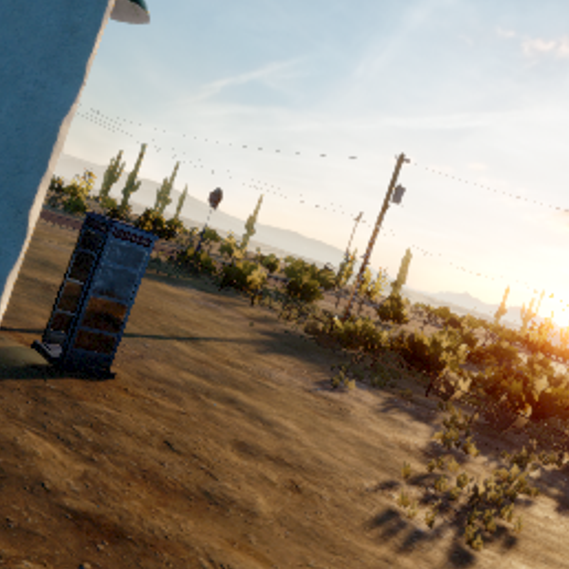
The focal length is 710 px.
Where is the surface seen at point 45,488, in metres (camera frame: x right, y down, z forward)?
(-2.57, 2.12, 7.39)

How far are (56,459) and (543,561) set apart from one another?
26.4ft

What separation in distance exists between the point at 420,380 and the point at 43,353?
54.4 ft

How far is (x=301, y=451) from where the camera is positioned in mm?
13041

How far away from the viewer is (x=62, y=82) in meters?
1.70

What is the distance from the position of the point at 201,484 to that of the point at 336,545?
1796mm

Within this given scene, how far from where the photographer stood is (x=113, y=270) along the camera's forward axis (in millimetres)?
12082

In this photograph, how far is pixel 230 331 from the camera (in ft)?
77.1

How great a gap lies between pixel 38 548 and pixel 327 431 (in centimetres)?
968

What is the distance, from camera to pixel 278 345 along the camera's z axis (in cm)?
2463

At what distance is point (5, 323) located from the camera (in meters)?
13.6

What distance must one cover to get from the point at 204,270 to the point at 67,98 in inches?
1471

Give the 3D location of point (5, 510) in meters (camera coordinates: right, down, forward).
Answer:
(-2.70, 2.13, 6.65)

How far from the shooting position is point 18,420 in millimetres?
8950

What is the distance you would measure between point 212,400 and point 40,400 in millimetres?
4690

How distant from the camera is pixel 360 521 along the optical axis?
35.0ft

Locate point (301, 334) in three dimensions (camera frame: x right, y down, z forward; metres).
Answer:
(0.38, 1.86, 29.91)

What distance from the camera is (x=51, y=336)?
12.7 m
